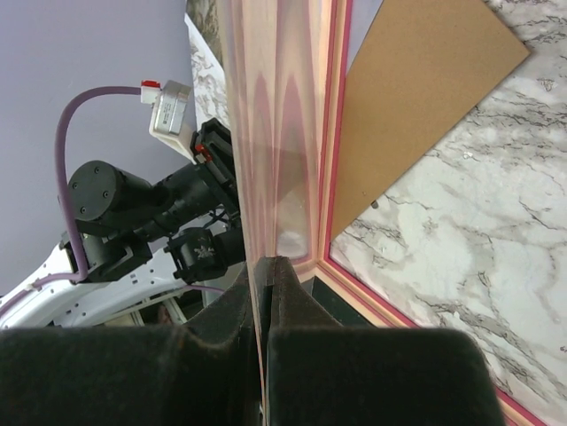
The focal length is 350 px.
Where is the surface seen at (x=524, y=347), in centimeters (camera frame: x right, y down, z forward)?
(18.9, 10.5, 27.2)

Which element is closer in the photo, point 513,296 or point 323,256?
point 513,296

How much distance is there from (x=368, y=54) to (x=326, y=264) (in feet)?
0.844

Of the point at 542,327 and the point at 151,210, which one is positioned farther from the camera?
the point at 151,210

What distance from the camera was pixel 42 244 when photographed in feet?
2.382

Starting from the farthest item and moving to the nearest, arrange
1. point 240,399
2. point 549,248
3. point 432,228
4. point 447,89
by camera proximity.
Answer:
point 432,228 → point 447,89 → point 549,248 → point 240,399

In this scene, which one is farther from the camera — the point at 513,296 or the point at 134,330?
the point at 513,296

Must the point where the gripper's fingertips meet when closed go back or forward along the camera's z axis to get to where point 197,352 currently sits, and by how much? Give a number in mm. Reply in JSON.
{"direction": "back", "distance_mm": 110}

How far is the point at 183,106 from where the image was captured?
12.36 inches

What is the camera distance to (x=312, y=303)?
9.0 cm

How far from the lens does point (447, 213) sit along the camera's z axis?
0.974 feet

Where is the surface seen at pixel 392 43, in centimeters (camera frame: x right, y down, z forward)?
(9.0, -14.4, 29.2)

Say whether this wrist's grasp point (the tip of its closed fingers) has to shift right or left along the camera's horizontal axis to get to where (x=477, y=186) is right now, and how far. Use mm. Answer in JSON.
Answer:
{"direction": "right", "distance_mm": 155}

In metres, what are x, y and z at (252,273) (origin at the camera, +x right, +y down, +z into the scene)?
(-0.011, 0.019, 0.113)

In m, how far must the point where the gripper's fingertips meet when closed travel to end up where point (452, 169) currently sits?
0.202

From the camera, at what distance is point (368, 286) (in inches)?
16.32

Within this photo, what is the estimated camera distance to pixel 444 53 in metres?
0.258

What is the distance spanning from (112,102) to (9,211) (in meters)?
0.290

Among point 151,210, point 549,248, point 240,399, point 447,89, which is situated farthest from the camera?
point 151,210

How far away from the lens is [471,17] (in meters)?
0.236

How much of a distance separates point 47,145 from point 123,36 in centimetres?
25.0

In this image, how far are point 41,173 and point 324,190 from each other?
1.901 ft

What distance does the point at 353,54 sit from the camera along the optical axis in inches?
12.99

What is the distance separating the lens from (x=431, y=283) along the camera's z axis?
333mm

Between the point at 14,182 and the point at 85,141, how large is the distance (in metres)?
0.146

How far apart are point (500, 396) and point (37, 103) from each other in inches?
31.10

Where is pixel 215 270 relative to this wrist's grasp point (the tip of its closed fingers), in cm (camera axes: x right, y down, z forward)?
(-11.1, 7.2, 43.1)
